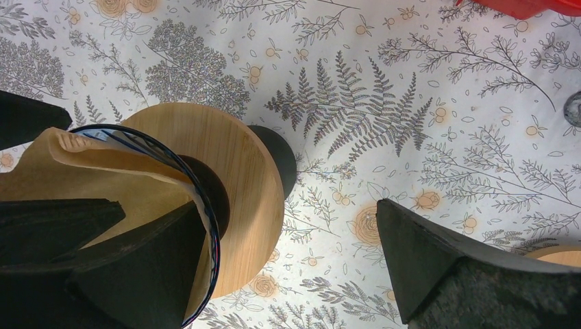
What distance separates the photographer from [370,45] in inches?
10.78

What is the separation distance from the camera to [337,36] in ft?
0.913

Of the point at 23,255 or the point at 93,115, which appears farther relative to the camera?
the point at 93,115

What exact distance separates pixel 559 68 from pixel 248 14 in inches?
11.08

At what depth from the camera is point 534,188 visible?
0.266m

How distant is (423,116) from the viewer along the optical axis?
27.5cm

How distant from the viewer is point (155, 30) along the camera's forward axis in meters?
0.310

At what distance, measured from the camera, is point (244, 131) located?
159mm

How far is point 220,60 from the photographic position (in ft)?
0.991

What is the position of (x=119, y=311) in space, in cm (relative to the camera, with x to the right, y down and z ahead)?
(-4.4, 3.6, 7.4)

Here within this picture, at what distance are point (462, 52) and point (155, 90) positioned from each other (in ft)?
1.008

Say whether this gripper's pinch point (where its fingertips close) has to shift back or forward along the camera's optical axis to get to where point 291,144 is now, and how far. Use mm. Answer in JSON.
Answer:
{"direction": "forward", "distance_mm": 152}

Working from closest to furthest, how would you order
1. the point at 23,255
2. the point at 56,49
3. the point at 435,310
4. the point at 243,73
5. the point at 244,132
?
the point at 435,310 < the point at 23,255 < the point at 244,132 < the point at 243,73 < the point at 56,49

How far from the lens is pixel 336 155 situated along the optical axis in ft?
0.968

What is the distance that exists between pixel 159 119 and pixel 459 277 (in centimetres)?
16.0

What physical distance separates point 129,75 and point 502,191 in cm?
39.8

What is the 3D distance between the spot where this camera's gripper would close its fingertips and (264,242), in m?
0.033

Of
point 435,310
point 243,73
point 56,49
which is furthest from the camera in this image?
point 56,49

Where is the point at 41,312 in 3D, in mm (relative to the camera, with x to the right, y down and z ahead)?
(-47, 27, 55)

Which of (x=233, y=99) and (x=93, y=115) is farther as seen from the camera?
(x=93, y=115)

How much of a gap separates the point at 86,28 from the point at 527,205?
1.596 feet

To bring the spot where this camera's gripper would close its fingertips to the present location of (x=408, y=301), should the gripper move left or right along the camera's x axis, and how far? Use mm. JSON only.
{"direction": "right", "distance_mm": 43}

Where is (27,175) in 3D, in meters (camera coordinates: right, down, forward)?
(-0.103, 0.003, 0.114)

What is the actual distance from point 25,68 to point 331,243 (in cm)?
41.0

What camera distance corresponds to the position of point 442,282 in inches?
3.27

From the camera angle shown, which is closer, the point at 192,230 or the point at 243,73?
the point at 192,230

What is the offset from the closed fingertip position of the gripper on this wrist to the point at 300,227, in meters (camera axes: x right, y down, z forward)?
(0.008, 0.044, 0.164)
